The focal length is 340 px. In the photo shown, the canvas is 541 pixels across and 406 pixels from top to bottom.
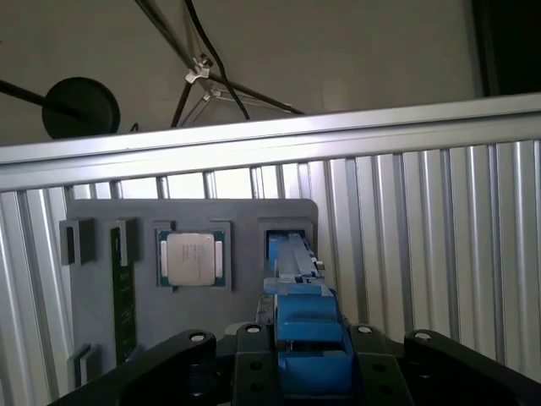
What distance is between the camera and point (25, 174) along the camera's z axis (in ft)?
0.918

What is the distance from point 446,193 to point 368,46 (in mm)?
961

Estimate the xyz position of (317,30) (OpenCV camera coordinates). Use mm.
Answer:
(154, -574, 1074)

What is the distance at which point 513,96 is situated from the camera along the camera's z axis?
28.1 centimetres

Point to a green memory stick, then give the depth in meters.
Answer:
(123,292), 0.266 meters

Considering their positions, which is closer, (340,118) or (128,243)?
(128,243)

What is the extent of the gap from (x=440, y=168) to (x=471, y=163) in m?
0.026

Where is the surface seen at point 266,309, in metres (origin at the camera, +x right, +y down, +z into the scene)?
(-0.001, 0.043, 0.140)

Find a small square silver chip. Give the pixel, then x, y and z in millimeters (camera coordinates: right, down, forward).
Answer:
(193, 258), at (-60, 40, 264)

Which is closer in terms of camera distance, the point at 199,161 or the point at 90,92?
the point at 199,161

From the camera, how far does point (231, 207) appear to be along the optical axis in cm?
27.6

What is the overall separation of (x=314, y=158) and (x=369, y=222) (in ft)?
0.236

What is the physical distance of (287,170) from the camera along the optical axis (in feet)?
0.921

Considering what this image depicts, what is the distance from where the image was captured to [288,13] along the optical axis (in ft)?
3.506

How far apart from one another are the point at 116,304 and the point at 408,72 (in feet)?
3.719

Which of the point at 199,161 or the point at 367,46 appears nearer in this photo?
the point at 199,161

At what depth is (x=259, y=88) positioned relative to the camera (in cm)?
108.2

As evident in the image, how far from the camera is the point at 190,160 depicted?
0.919ft

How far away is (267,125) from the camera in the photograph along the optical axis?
0.280 meters

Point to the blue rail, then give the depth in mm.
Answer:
[296,255], 188 mm
